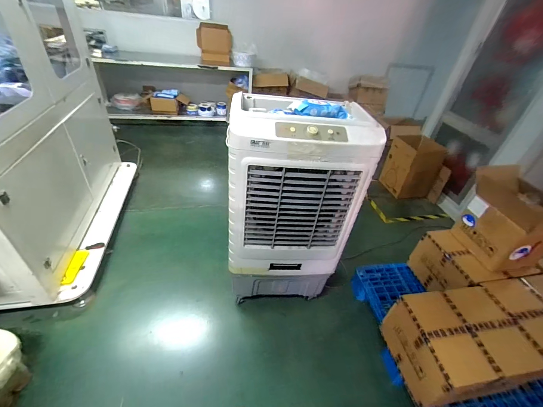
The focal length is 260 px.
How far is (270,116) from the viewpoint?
97.9cm

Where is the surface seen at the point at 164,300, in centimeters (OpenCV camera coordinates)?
(-63.7, 58.0, 155.5)

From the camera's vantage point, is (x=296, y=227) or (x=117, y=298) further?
(x=117, y=298)

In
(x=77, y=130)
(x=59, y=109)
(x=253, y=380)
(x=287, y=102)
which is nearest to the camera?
(x=287, y=102)

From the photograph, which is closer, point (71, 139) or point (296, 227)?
point (296, 227)

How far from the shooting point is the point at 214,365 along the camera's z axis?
1306 mm

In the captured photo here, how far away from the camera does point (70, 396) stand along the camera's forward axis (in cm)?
114.3

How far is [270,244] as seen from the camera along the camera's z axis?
4.025 feet

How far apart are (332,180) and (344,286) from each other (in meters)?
1.010

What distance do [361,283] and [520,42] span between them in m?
1.931

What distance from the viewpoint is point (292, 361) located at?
4.815 ft

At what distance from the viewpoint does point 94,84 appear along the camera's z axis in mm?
1886

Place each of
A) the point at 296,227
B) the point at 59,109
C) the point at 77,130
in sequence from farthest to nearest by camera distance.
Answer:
the point at 77,130 → the point at 59,109 → the point at 296,227

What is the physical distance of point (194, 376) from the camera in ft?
4.133

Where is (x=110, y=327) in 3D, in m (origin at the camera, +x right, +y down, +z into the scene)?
(-0.874, 0.674, 1.413)

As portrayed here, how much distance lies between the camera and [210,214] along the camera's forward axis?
2.048 meters

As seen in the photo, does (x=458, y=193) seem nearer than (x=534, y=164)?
No

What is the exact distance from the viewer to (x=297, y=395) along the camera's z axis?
135.5 centimetres

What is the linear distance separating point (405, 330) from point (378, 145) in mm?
837

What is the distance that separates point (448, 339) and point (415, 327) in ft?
0.440

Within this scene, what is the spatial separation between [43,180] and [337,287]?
1.870 m

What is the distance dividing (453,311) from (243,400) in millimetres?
1059

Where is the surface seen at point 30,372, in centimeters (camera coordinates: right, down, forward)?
(-109.2, 76.4, 117.7)
